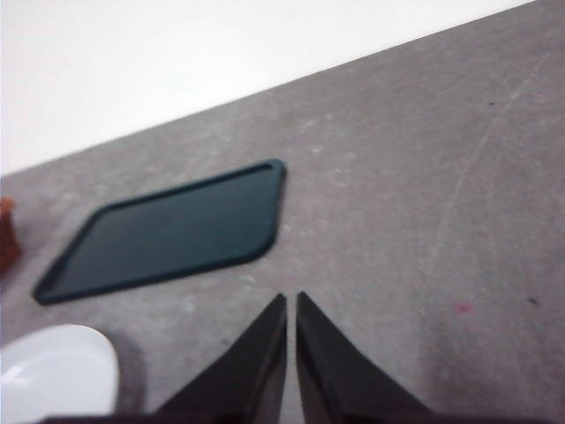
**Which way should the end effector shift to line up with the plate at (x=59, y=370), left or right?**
left

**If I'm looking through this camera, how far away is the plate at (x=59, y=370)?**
31.2 centimeters

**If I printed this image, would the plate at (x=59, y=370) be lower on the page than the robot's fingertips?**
yes

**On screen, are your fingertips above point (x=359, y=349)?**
yes

